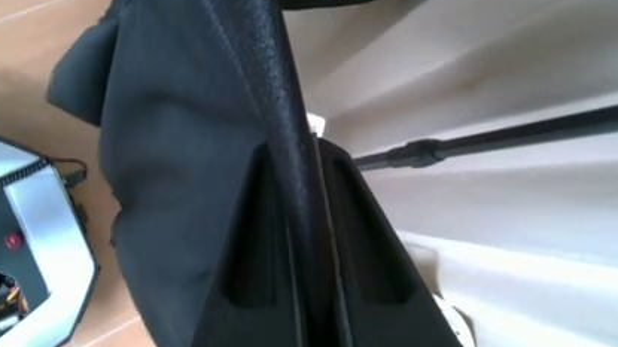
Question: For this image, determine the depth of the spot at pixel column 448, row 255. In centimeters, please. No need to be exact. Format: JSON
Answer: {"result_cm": 104}

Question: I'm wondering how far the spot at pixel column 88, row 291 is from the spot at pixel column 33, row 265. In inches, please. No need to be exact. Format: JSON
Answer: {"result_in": 5}

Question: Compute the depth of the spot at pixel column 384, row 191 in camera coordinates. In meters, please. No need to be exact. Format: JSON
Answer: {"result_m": 1.20}

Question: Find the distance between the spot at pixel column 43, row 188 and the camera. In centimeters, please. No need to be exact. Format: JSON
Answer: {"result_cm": 89}

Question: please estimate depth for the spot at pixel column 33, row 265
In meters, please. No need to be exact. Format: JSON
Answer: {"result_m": 0.89}

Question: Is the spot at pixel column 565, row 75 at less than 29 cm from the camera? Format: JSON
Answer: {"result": false}

